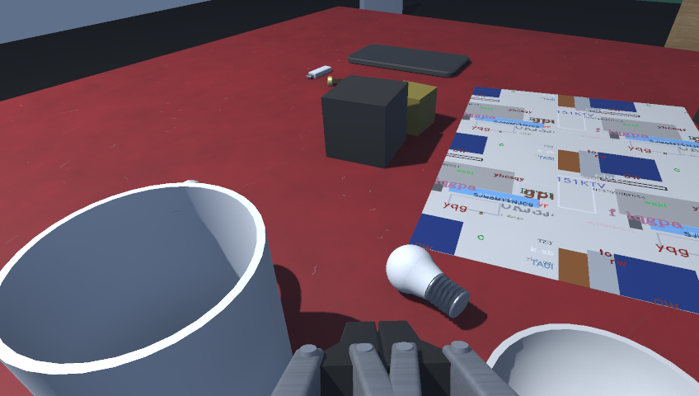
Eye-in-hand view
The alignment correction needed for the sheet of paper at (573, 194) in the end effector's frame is 162 mm to the right and 34 mm up.
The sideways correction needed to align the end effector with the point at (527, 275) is 99 mm to the right.
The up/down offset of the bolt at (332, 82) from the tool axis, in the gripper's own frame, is 154 mm up.
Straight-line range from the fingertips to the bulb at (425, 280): 85 mm.
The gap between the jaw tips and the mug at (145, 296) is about 126 mm.
